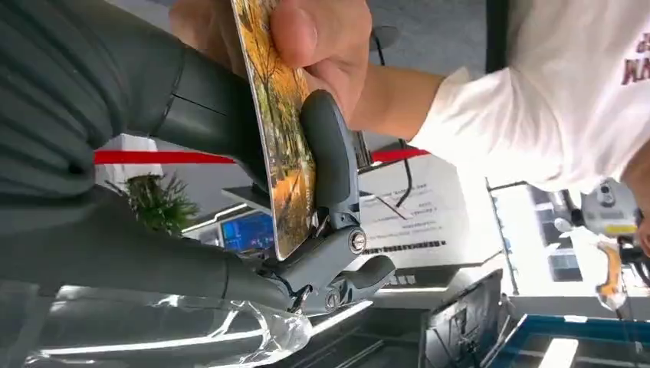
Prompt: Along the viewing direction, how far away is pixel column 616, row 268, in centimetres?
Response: The distance between the lens and pixel column 616, row 268 is 137.9 centimetres.

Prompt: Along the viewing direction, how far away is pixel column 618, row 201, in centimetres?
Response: The distance between the lens and pixel column 618, row 201 is 133.1 centimetres.

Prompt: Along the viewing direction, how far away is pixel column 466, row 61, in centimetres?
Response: The distance between the lens and pixel column 466, row 61 is 297.3 centimetres.

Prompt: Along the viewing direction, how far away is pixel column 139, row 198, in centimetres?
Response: The distance between the lens and pixel column 139, row 198 is 254.6 centimetres.

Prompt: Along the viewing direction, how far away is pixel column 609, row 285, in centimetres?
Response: The distance between the lens and pixel column 609, row 285 is 138.0 centimetres.

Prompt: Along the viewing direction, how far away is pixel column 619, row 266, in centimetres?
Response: The distance between the lens and pixel column 619, row 266 is 137.6 centimetres.

